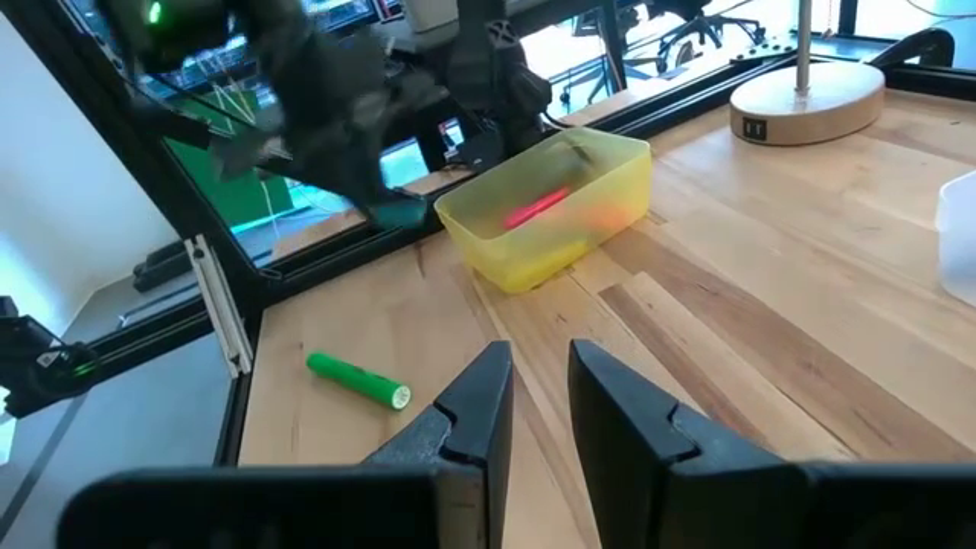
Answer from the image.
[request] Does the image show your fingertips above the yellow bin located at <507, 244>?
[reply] No.
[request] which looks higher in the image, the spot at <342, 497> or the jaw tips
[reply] The jaw tips.
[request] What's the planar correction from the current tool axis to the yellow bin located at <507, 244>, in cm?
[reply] Left: 0.4 cm; down: 6.4 cm.
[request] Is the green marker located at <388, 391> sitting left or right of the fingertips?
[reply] Left.
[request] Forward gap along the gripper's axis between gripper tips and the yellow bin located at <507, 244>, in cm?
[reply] 29.2 cm.
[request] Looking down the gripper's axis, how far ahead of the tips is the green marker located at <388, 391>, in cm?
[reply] 22.4 cm.
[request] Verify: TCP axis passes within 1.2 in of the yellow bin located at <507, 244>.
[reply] No.
